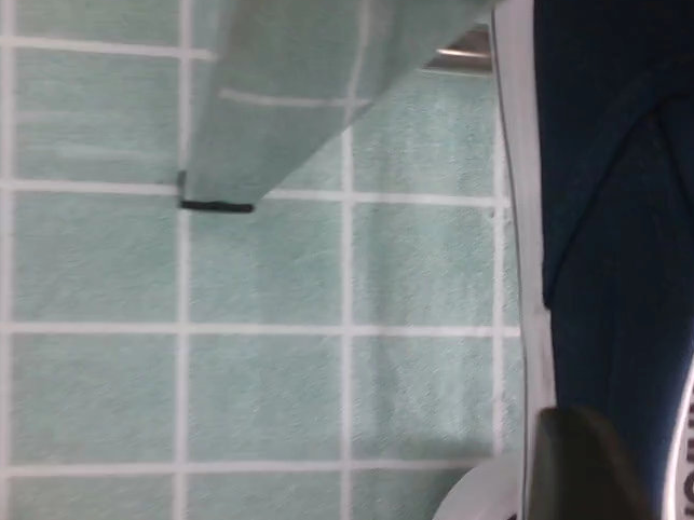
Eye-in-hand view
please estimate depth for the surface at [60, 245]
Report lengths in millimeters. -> 271 mm
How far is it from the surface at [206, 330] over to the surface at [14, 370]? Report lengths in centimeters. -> 5.3 cm
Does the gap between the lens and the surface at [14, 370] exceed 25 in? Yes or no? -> No
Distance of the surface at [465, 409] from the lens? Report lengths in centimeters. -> 29.2 cm
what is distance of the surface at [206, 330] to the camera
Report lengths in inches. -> 11.0 in
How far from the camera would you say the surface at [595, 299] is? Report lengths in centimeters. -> 18.4 cm
